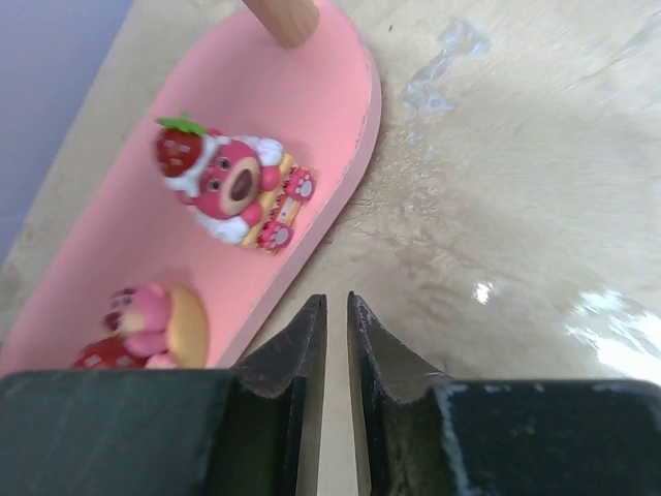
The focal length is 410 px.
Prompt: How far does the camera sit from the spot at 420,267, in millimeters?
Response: 202 millimeters

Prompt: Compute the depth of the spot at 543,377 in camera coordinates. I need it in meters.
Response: 0.167 meters

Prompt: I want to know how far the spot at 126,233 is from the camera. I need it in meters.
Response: 0.270 meters

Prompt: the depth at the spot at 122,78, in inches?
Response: 14.8 inches

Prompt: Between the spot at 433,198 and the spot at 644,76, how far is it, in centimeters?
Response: 10.4 centimeters

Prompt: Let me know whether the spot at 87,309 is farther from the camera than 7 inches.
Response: yes

